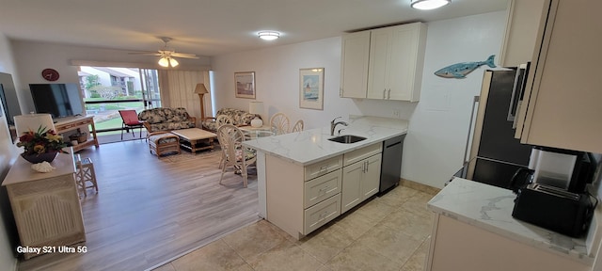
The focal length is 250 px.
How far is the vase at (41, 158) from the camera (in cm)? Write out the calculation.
Edges: (20, 155), (58, 153)
Physical size: about 34.4 cm
Size in the image = sqrt((58 - 20)^2 + (155 - 153)^2) = 38 px
Depth = focal length * physical size / size in the image = 250 * 34.4 / 38 = 226.3 cm
